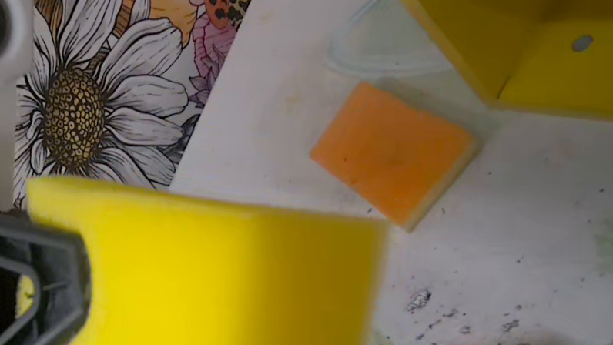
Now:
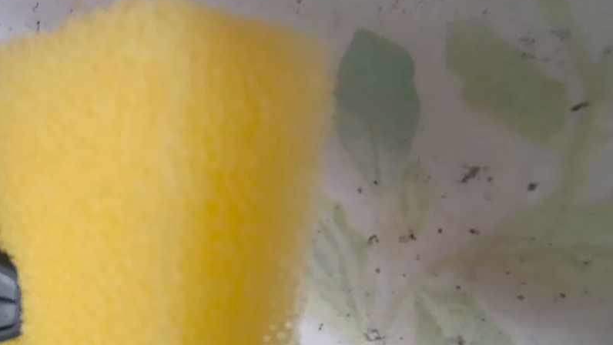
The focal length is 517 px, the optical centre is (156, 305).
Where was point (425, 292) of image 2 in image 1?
out of view
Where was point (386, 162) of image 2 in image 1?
out of view
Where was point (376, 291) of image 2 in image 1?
out of view
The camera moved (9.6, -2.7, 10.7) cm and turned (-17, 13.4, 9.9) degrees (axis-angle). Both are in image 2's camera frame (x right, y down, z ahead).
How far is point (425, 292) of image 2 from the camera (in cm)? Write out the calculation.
Match in image 1: out of view, so can't triangulate
Depth by eye: about 17.5 cm
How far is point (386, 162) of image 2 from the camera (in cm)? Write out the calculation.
Match in image 1: out of view, so can't triangulate
Depth by eye: about 18.1 cm
